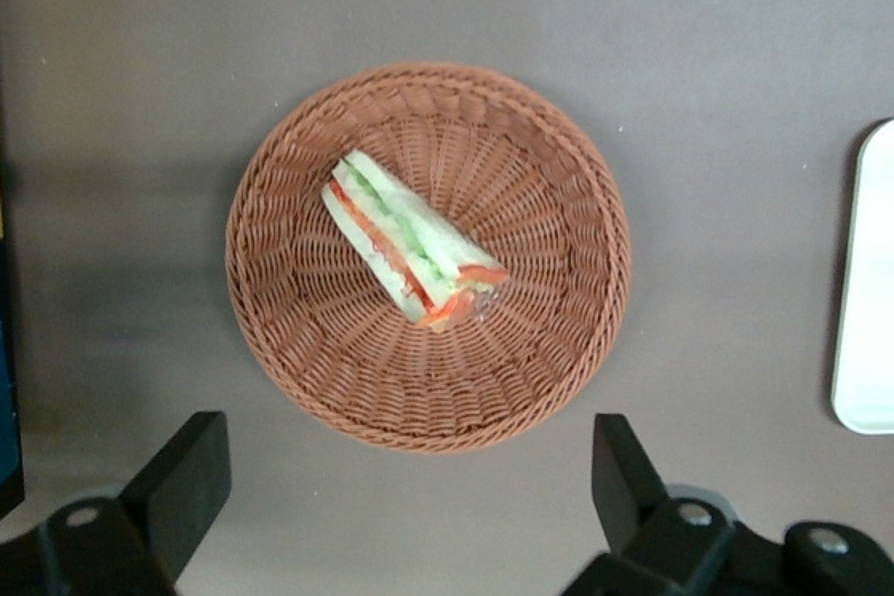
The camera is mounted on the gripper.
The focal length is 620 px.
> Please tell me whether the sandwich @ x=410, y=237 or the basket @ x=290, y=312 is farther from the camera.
basket
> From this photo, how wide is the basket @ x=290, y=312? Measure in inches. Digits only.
11.6
